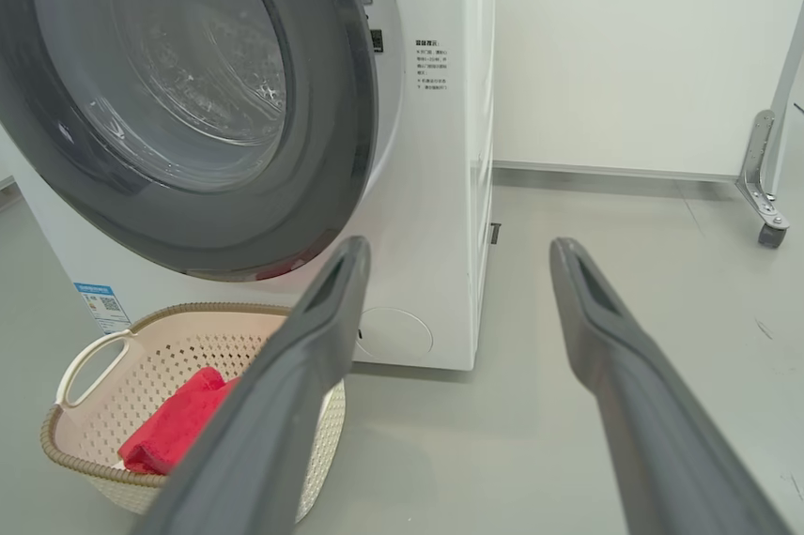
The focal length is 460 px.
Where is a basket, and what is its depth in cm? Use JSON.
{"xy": [193, 337], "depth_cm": 60.0}
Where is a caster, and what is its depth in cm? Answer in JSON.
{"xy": [768, 234], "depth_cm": 89.6}
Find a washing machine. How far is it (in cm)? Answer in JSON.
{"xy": [222, 22], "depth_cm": 45.8}
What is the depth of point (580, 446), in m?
0.560
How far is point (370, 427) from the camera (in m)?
0.587
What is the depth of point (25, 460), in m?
0.554
